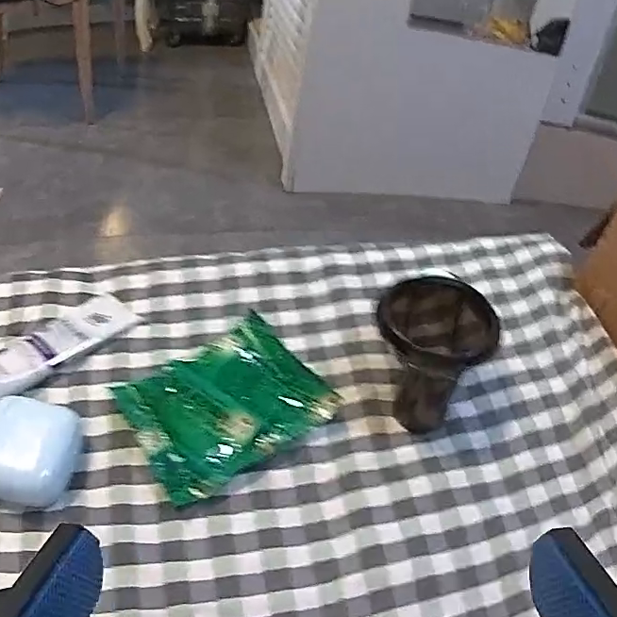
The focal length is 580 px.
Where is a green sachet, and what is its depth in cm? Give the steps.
Location: (229, 406)
Opposite edges: (145, 450), (303, 365)
Size in the image = sqrt((303 - 145)^2 + (450 - 365)^2) = 179 px
Physical size: about 8.3 cm
Depth = focal length * physical size / size in the image = 580 * 8.3 / 179 = 26.9 cm
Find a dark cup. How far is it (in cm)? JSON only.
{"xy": [439, 325], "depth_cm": 28.1}
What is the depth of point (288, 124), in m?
1.31
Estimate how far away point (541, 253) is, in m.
0.36
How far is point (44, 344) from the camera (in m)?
0.27
